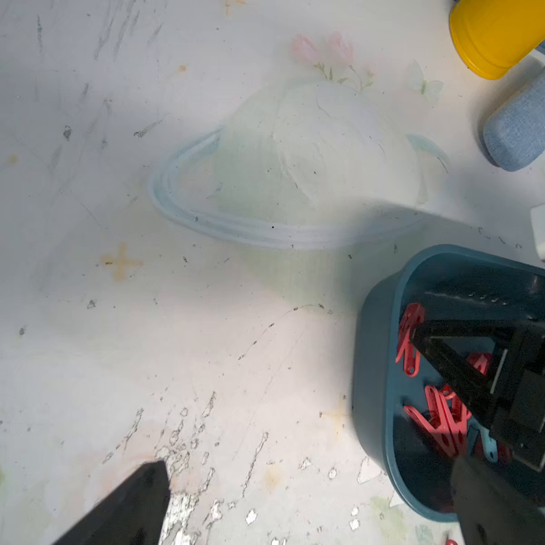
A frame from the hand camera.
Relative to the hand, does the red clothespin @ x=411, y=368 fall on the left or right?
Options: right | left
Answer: right
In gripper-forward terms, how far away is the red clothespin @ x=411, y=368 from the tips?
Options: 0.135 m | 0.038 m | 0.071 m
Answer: 0.135 m
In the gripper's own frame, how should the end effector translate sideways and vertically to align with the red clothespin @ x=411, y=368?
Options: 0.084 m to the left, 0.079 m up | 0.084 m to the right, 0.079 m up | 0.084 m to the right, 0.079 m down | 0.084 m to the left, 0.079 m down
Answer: 0.084 m to the right, 0.079 m down
